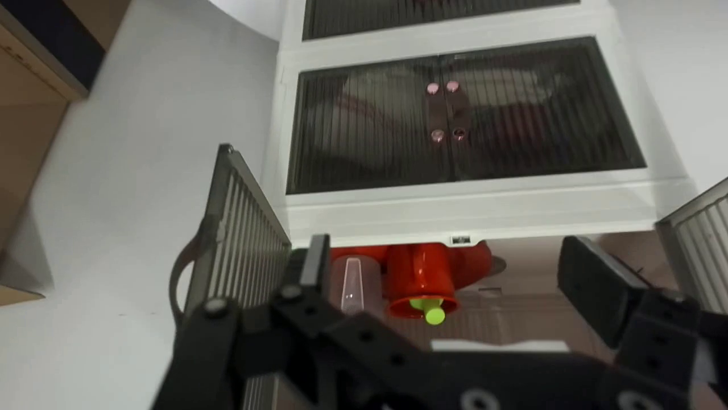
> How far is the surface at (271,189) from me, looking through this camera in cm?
Roughly 51.1 centimeters.
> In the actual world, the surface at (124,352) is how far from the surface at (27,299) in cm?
Roughly 27.2 centimeters.
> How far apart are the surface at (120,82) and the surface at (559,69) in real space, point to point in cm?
Roughly 105.9 centimeters.
